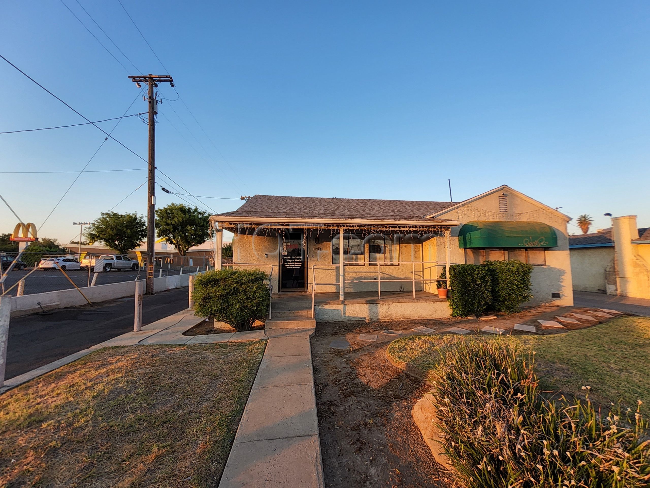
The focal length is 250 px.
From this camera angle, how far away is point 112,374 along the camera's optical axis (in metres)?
4.06

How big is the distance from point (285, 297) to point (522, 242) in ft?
27.7

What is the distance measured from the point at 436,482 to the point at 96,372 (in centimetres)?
517

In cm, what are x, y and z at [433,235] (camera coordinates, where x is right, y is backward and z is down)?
(410, -946, -32)

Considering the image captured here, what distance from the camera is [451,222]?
8469 mm

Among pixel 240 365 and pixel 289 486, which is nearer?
pixel 289 486

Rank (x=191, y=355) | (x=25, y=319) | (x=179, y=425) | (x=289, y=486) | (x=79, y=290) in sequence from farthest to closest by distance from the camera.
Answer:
(x=79, y=290) > (x=25, y=319) > (x=191, y=355) > (x=179, y=425) > (x=289, y=486)

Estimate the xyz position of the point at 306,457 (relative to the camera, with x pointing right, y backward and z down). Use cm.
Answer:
(-17, -236, 201)

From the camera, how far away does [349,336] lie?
250 inches

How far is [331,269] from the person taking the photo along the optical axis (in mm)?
9852

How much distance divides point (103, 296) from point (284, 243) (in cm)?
934

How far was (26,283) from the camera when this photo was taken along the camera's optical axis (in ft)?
32.3

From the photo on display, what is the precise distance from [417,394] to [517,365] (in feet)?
4.81

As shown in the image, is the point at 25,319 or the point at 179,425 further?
the point at 25,319

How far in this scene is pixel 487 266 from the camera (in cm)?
822

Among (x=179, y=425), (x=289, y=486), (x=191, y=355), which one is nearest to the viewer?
(x=289, y=486)

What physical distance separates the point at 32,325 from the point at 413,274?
11.6 meters

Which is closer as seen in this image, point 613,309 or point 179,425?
point 179,425

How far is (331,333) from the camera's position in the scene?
659 centimetres

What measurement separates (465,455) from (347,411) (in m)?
1.48

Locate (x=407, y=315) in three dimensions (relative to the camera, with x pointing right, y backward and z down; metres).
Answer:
(2.64, -8.00, 2.27)

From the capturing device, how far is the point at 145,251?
42656 mm

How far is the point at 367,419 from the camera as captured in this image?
3.05 metres
